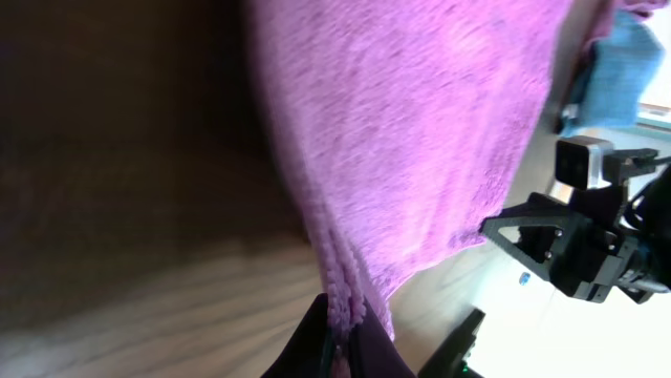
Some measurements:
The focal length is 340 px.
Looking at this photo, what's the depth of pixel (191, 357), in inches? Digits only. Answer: 4.0
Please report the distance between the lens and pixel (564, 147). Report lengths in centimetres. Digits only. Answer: 31.2
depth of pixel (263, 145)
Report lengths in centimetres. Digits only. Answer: 9.4
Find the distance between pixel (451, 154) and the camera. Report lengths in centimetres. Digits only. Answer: 20.0
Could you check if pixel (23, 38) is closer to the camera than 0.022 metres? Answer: No.
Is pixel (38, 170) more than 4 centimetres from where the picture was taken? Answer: Yes.
